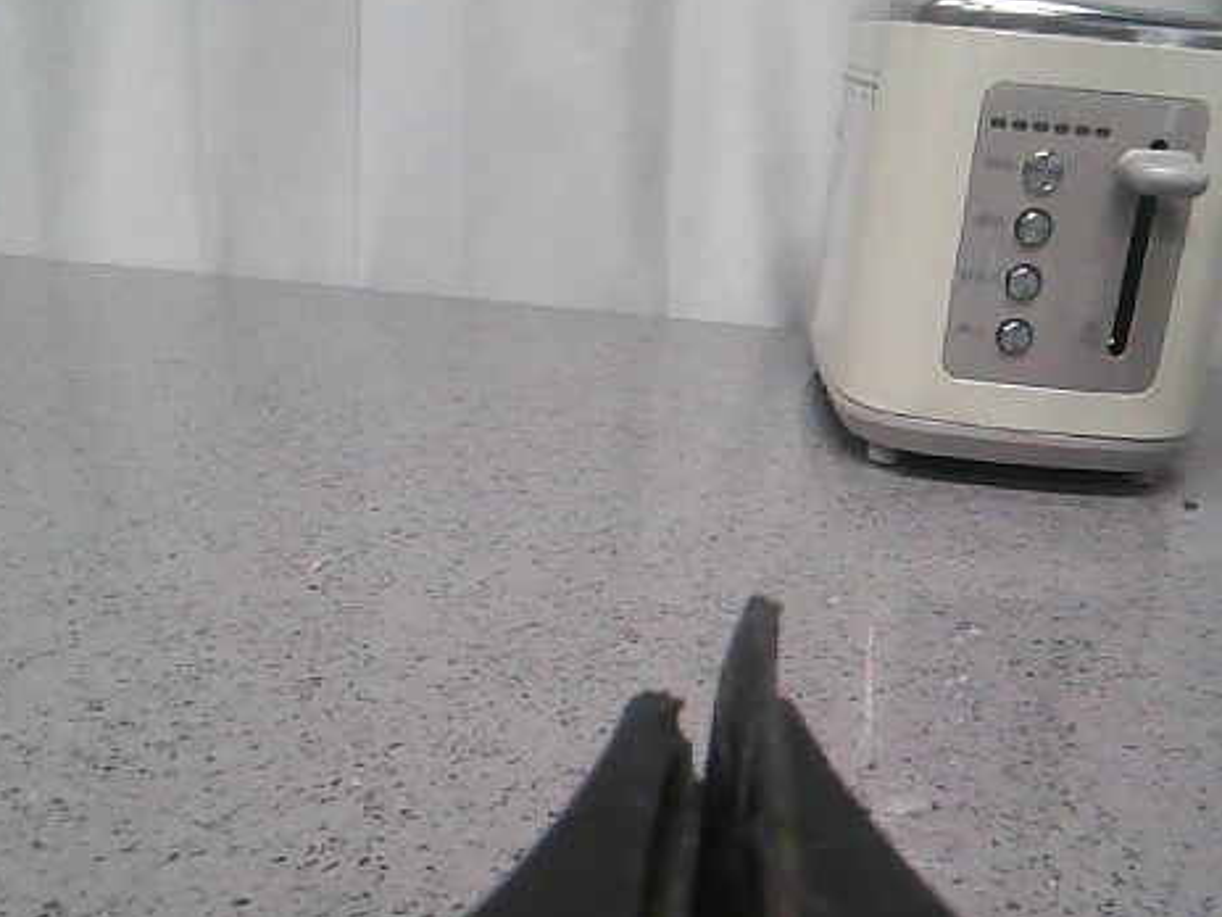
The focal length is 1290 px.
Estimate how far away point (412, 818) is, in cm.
27.9
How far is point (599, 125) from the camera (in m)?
0.728
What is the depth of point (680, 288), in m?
0.763
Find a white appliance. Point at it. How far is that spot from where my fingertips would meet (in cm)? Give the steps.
Where the fingertips would meet: at (718, 869), depth ≈ 11.6 cm
White appliance: at (1041, 172), depth ≈ 47.3 cm
Ahead = object depth - fingertip depth = 47.3 - 11.6 = 35.7 cm
Right of the fingertips ≈ 11.6 cm
Down from the fingertips ≈ -15.2 cm
Distance = sqrt(ahead^2 + right^2 + down^2) = sqrt(35.7^2 + 11.6^2 + (-15.2)^2) = 40.5 cm
